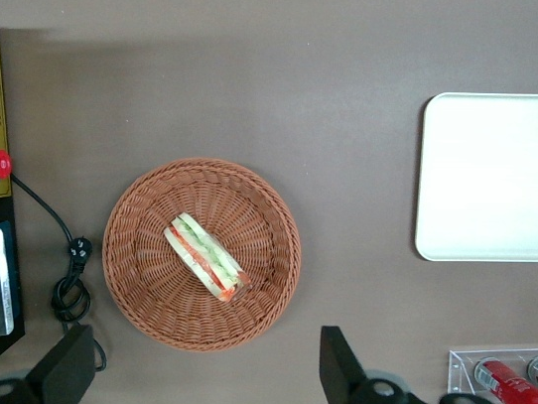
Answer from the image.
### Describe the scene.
A wrapped sandwich lies in a round woven basket on a plain grey surface. A white tray is to the right, with a red can in a clear container below it. A coiled black cable with a plug and part of a black and yellow object are on the left, and dark gripper parts show along the bottom edge.

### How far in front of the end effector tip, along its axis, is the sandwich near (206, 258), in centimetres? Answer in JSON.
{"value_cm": 35.9}

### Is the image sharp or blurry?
Fairly sharp

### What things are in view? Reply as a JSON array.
["woven basket", "wrapped sandwich", "white tray", "black cable with plug", "red can", "clear container", "black and yellow object", "gripper parts"]

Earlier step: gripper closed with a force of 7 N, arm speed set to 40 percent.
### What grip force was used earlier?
7 N

